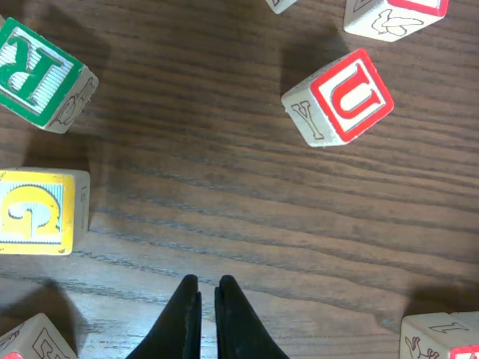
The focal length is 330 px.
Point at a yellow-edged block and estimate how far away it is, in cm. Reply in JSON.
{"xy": [38, 197], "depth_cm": 11.6}
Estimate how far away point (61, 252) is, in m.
0.120
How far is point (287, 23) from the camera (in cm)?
15.8
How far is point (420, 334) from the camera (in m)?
0.168
